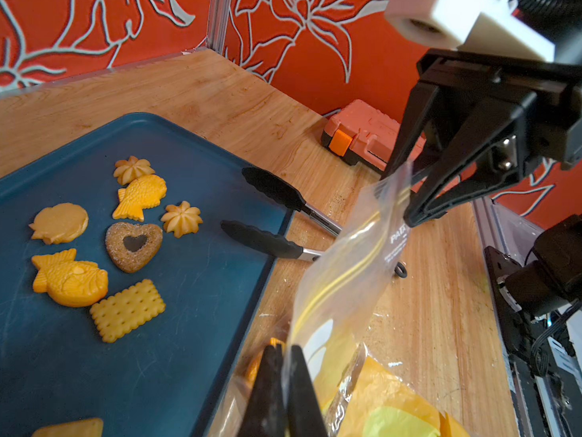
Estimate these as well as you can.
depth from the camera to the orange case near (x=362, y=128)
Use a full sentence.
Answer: Relative to the camera, the orange case near (x=362, y=128) sits at a depth of 0.512 m.
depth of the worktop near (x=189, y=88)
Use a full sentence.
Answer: Relative to the camera, the worktop near (x=189, y=88) sits at a depth of 0.497 m.
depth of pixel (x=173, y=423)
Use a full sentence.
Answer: Relative to the camera, pixel (x=173, y=423) sits at a depth of 0.195 m.
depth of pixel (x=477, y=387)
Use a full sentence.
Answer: Relative to the camera, pixel (x=477, y=387) sits at a depth of 0.312 m.
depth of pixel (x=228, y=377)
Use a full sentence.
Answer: Relative to the camera, pixel (x=228, y=377) sits at a depth of 0.223 m.
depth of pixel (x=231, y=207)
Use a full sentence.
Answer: Relative to the camera, pixel (x=231, y=207) sits at a depth of 0.341 m.
